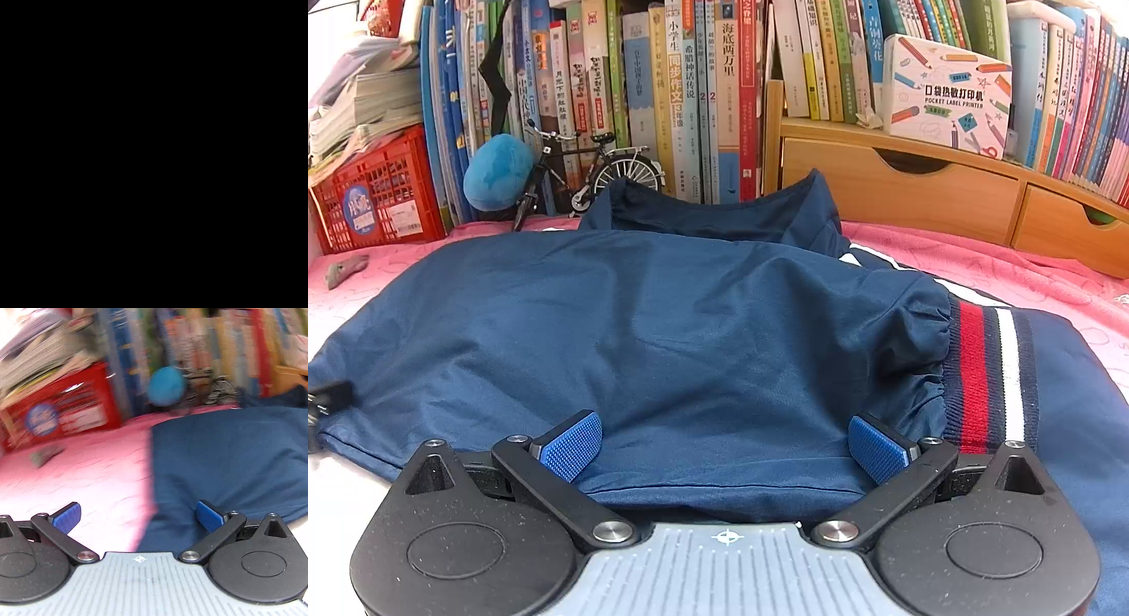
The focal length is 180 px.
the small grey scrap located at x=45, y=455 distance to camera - 28 cm
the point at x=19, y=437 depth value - 37 cm
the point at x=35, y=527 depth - 7 cm
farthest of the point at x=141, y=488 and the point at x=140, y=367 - the point at x=140, y=367
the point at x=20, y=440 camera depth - 37 cm
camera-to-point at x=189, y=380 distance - 34 cm
